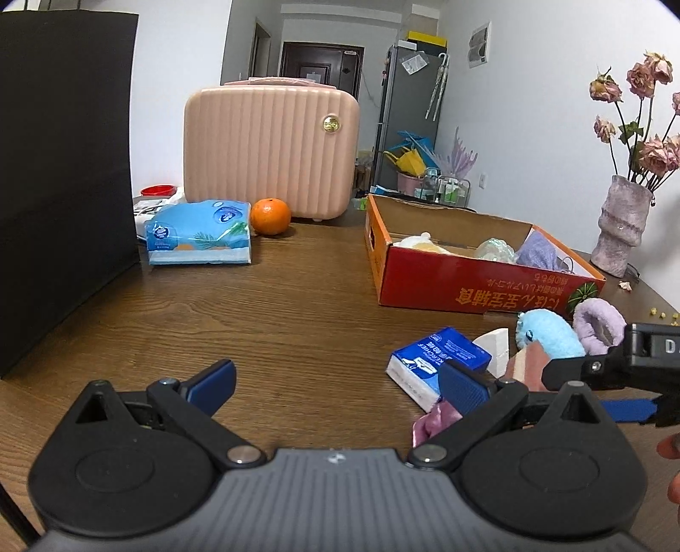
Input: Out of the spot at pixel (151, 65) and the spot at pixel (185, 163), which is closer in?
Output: the spot at pixel (185, 163)
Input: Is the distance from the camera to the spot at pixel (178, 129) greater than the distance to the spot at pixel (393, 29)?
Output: nope
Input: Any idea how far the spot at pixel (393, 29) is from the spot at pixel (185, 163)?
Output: about 460 cm
